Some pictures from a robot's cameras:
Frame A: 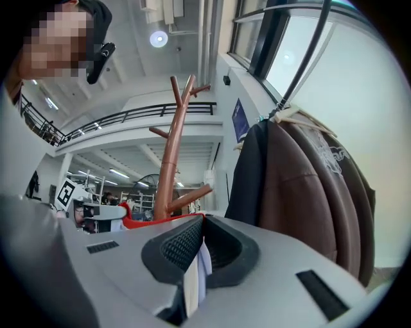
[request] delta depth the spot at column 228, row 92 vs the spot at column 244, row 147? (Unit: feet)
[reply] approximately 3.4 ft
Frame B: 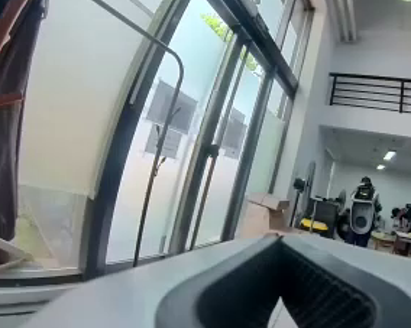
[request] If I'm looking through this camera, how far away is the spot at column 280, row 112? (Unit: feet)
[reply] approximately 10.7 ft
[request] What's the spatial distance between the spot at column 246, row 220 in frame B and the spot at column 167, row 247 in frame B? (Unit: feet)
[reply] approximately 3.2 ft
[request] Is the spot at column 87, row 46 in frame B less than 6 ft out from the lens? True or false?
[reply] true
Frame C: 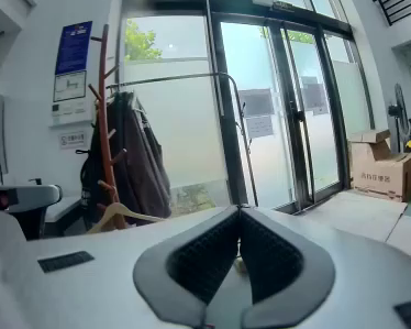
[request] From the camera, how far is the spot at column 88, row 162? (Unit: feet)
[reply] approximately 3.0 ft
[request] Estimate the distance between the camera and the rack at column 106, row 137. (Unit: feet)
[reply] approximately 2.3 ft
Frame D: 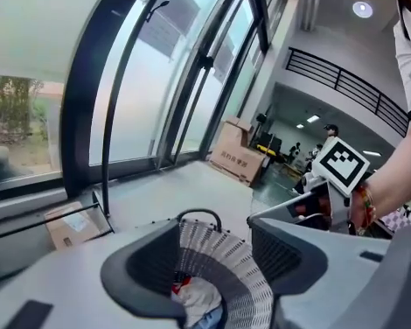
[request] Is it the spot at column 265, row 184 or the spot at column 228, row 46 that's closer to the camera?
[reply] the spot at column 228, row 46
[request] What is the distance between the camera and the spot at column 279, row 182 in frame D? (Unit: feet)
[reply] approximately 8.7 ft
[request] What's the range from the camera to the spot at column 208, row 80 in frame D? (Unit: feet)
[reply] approximately 4.2 ft
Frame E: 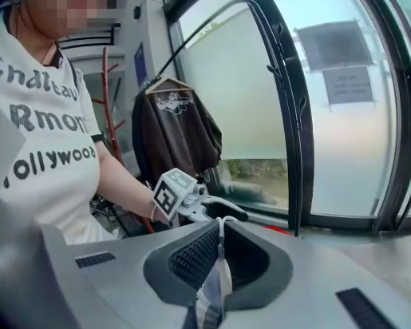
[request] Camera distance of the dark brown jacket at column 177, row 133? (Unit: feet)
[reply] approximately 2.6 ft
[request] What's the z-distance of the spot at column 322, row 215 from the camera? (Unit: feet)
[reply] approximately 2.2 ft
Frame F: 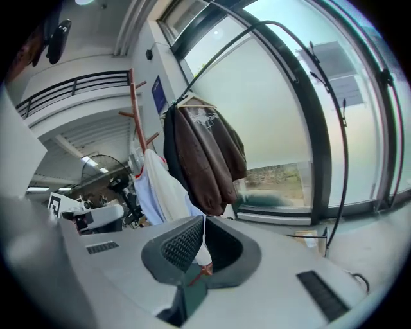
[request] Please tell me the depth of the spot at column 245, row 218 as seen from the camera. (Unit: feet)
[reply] approximately 3.7 ft
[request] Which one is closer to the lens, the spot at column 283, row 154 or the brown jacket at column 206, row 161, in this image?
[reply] the brown jacket at column 206, row 161
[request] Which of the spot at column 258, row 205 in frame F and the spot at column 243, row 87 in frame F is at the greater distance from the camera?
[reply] the spot at column 258, row 205 in frame F
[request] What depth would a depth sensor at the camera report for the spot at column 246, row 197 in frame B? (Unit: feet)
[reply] approximately 9.2 ft
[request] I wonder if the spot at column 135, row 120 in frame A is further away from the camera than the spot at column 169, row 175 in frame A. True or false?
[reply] true
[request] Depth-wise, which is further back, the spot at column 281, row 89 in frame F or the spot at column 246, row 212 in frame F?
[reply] the spot at column 246, row 212 in frame F
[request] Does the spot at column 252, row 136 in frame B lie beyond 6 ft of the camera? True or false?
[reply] true
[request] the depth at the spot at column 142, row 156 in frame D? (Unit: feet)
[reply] approximately 3.7 ft
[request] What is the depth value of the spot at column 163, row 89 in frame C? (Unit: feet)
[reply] approximately 4.9 ft
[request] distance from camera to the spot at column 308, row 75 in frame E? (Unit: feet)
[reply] approximately 1.5 ft
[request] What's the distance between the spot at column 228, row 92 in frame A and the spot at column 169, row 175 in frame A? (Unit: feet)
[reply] approximately 5.4 ft
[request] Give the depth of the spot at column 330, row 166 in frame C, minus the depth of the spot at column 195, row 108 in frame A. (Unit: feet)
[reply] -1.8 ft
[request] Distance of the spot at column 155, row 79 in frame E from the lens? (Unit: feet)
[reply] approximately 2.5 ft
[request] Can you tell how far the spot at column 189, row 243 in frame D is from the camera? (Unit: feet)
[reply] approximately 1.2 ft
